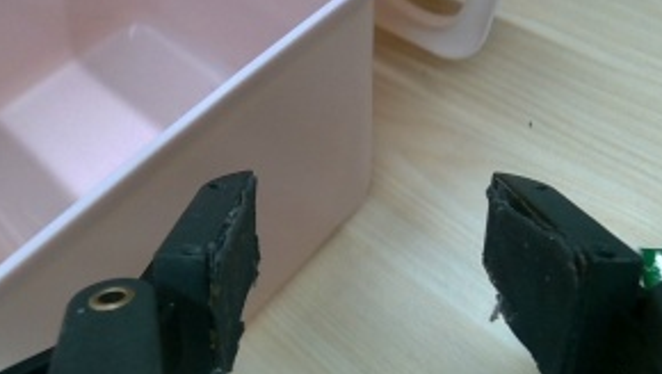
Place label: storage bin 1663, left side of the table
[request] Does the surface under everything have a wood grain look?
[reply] Yes, it has a pale wood grain pattern.
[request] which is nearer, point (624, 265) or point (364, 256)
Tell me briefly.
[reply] In the comparison between point (624, 265) and point (364, 256), the closer to the camera is point (624, 265).
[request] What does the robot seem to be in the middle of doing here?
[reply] Possibly reaching down beside a container
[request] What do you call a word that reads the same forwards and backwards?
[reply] A palindrome
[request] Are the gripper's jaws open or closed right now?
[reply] The gripper is open, with a wide gap between its jaws.
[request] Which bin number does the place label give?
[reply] The label gives bin number 1663.
